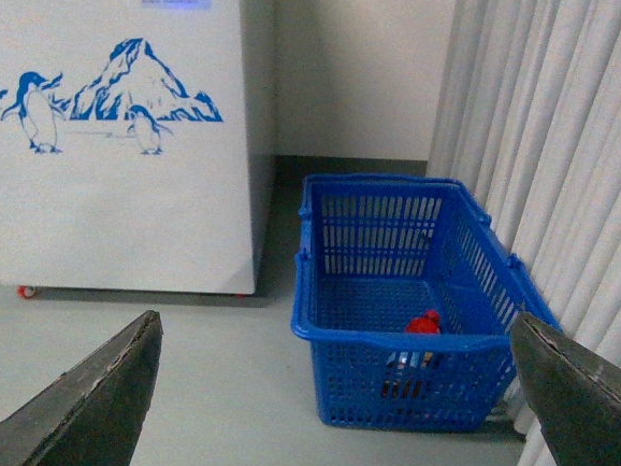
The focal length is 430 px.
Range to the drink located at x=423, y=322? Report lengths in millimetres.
799 mm or so.
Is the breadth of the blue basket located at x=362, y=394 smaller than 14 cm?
no
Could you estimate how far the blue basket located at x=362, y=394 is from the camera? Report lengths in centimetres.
Estimated at 63.9 cm.
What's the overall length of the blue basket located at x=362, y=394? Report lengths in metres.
Around 0.474 m long.
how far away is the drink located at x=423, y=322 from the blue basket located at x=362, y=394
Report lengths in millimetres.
approx 225 mm
